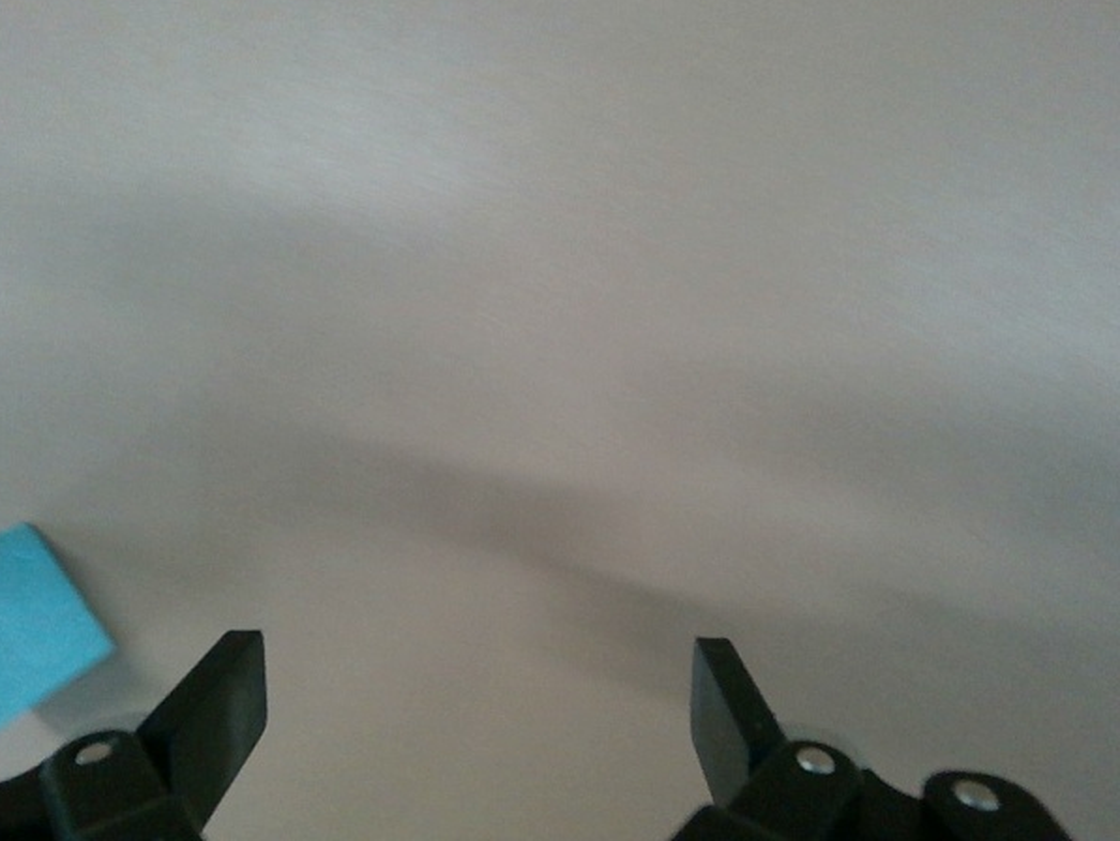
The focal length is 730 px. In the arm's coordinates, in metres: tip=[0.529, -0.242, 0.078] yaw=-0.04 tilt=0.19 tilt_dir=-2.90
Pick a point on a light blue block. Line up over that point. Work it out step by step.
Light blue block: pixel (8, 633)
Going straight down, the gripper lands at: (541, 546)
Error right in the image ≈ -0.188 m
Error up in the image ≈ -0.032 m
Image right, in the arm's axes = (cos(yaw), sin(yaw)) = (cos(-0.04), sin(-0.04)) = (0.999, -0.040)
Image up, in the arm's axes = (-sin(yaw), cos(yaw)) = (0.040, 0.999)
Move = error right · image right + error up · image up = -0.188 · (0.999, -0.040) + (-0.032) · (0.040, 0.999) = (-0.189, -0.024) m
New position = tip + move = (0.529, -0.242) + (-0.189, -0.024) = (0.340, -0.266) m
Length of the move = √((-0.189)² + (-0.024)²) = 0.191 m
Already lined up (within 0.02 m)? 0.191 ≥ 0.02, so no
